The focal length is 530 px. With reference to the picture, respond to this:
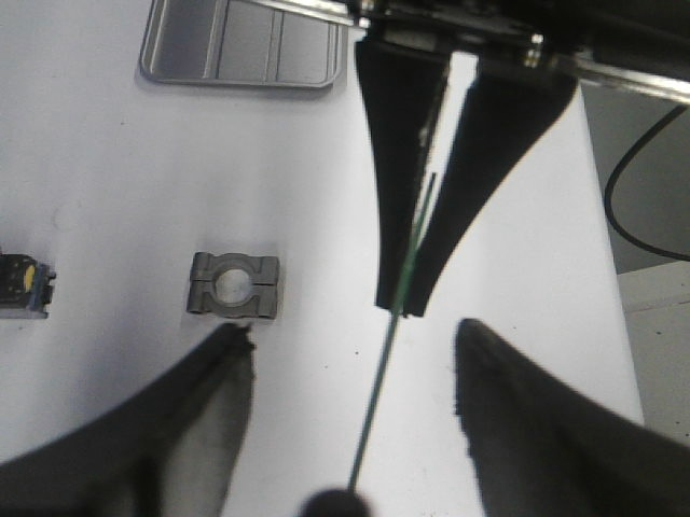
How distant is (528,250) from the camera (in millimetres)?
346

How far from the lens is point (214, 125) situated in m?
0.38

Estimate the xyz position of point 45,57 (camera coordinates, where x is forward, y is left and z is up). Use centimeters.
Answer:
(39.9, 22.4, 13.3)

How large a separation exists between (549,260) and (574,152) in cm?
8.6

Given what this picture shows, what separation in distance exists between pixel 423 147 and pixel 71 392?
0.897ft

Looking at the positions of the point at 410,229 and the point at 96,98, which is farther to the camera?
the point at 96,98

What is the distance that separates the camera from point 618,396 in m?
0.31

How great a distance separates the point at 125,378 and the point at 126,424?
257mm

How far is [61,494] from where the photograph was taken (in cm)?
6.2

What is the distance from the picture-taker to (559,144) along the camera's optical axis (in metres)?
0.38

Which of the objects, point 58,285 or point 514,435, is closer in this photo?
point 514,435

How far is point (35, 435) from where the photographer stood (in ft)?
0.98

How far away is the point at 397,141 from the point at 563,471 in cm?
8.2

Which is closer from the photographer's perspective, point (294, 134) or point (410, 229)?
point (410, 229)

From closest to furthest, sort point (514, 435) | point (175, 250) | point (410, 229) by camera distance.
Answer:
point (514, 435)
point (410, 229)
point (175, 250)

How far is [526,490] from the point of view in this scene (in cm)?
8.5

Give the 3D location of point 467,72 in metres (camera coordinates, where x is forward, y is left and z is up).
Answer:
(0.402, -0.092, 0.123)

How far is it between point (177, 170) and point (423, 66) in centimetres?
27.6

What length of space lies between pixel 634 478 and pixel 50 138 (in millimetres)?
403

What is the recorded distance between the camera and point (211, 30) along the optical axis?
16.05 inches

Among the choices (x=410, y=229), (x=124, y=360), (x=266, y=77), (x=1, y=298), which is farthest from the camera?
(x=266, y=77)

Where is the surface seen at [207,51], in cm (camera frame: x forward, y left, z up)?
(40.0, 10.4, 13.8)

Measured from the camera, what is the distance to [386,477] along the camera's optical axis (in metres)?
0.29
